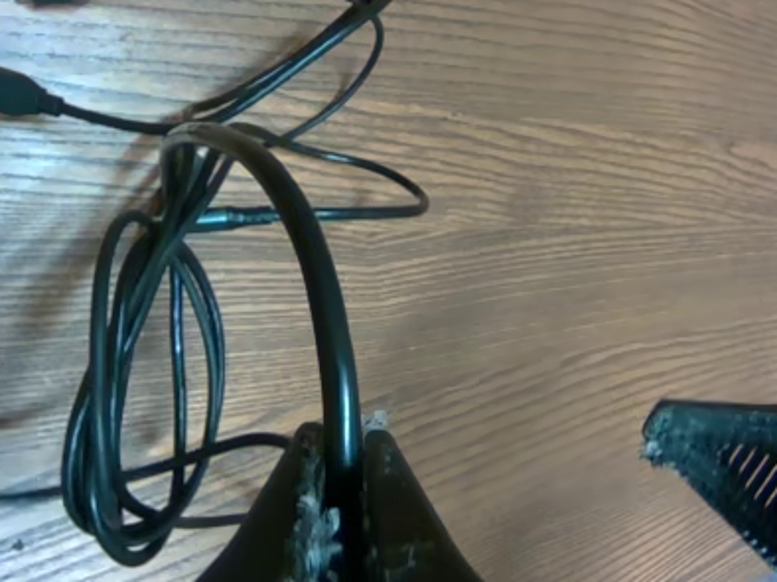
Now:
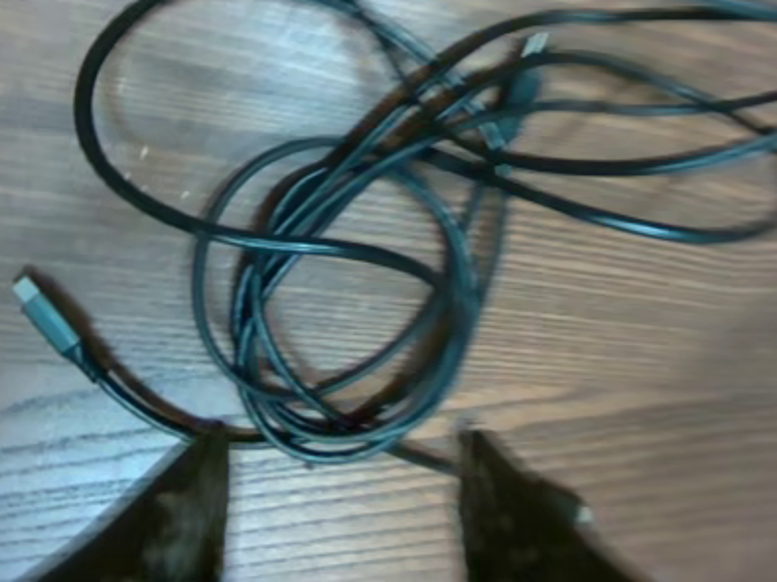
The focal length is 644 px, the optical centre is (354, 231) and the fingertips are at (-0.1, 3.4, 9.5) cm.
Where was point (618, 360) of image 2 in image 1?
[295, 380]
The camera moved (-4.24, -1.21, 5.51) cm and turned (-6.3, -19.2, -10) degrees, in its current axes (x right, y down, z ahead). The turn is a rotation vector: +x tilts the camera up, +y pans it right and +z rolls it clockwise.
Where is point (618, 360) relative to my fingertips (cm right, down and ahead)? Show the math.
Match in image 1: (295, 380)
Lens distortion: small
Corrected for the turn = (295, 380) rotated by (6.3, 19.2, 10) degrees = (493, 315)
Parallax in x = 493 - 618 = -125 px
Pixels from centre = 493 - 354 = 139 px
Depth = (focal length * move right - pixels from centre * move ahead) / parallax = (644 * (-4.24) - 139 * 5.51) / (-125) = (-2730.56 - 765.89) / (-125) = -3496.45 / (-125) = 28.0 cm
Right of the camera = (x - centre x) * depth / focal length = (618 - 354) * 28.0 / 644 = 11.5 cm
Down from the camera = (y - centre y) * depth / focal length = (360 - 231) * 28.0 / 644 = 5.6 cm
Offset = (right, down, depth) - fingertips = (11.5, 5.6, 28.0) - (-0.1, 3.4, 9.5) = (11.6, 2.2, 18.5) cm
Is that point where the fingertips would close? no
